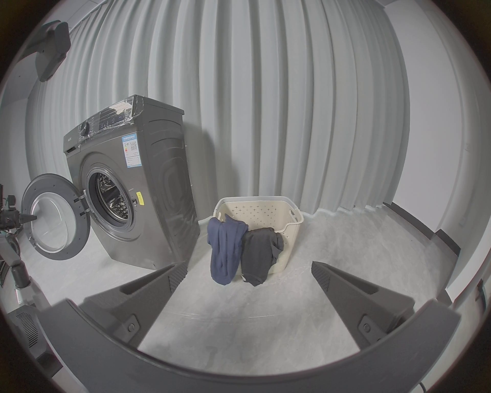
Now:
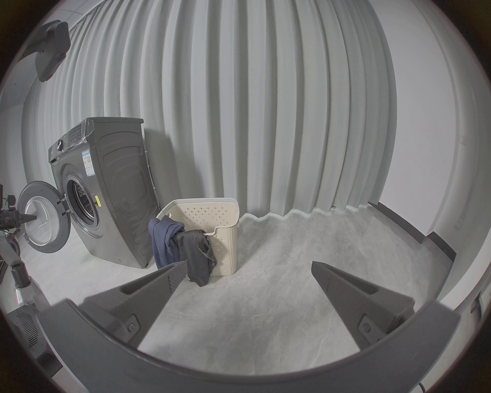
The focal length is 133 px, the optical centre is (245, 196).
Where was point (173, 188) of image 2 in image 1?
[207, 187]
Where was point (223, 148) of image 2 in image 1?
[263, 147]
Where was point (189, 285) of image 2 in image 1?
[242, 286]
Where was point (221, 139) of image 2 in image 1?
[261, 138]
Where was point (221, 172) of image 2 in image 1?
[258, 171]
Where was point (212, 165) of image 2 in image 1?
[252, 164]
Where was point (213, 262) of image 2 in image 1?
[275, 260]
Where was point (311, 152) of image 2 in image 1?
[341, 154]
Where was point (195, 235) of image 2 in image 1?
[266, 233]
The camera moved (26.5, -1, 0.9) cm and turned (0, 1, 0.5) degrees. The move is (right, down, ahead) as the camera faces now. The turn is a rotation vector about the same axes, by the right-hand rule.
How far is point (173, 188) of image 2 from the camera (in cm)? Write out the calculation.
Match in image 1: (207, 187)
Lens distortion: too large to triangulate
Depth ≈ 99.6 cm
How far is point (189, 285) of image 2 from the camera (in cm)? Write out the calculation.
Match in image 1: (242, 286)
Lens distortion: too large to triangulate
Depth ≈ 57.5 cm
